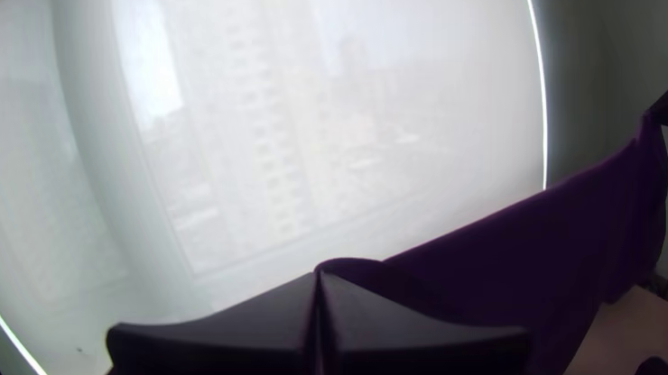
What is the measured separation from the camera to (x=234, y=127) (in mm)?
635

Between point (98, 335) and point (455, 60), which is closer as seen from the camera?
point (98, 335)

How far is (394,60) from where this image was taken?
0.753 m

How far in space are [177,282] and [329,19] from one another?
724 mm

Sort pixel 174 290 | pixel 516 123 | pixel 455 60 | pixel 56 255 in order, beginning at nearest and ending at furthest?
pixel 56 255, pixel 174 290, pixel 455 60, pixel 516 123

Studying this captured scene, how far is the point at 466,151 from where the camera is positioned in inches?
37.74

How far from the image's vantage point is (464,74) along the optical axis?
864 millimetres

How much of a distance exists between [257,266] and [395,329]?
2.473 feet

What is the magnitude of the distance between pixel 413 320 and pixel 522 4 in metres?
1.361

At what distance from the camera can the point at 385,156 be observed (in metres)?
0.835

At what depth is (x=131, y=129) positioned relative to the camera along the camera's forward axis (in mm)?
534

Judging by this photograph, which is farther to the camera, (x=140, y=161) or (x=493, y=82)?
(x=493, y=82)

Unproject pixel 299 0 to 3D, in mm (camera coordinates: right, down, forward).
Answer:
(-73, -426, 613)

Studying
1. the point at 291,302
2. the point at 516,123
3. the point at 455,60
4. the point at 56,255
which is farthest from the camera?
the point at 516,123

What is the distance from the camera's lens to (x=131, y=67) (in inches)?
19.90

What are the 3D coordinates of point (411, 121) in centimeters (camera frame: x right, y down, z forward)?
(21.5, -18.5, 83.5)

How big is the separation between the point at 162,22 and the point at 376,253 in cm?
80.6

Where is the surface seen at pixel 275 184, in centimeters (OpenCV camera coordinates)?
(-13.6, -0.8, 71.9)

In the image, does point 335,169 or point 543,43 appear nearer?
point 335,169

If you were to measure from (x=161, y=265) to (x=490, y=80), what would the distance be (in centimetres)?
112.3

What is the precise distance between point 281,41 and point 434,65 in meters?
0.441

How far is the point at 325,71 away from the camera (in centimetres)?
68.7

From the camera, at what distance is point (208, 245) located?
0.680 metres
